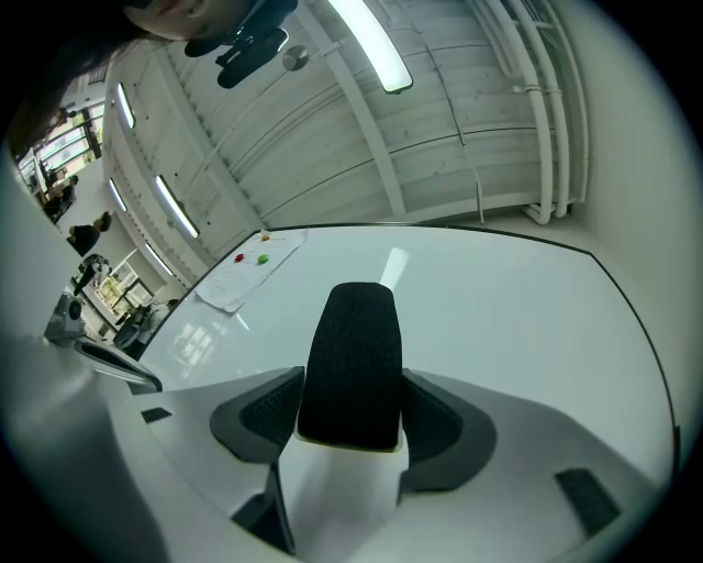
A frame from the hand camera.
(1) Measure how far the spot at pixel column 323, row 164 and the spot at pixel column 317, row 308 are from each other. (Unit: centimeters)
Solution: About 159.3 cm.
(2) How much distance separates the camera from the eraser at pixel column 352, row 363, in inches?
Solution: About 3.7 in.
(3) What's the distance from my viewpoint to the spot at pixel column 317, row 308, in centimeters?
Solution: About 24.3 cm.
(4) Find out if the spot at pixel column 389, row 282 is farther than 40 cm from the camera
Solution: No.
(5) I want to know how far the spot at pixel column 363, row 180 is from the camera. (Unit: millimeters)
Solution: About 1355 mm.
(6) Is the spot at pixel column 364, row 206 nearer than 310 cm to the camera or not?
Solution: Yes.
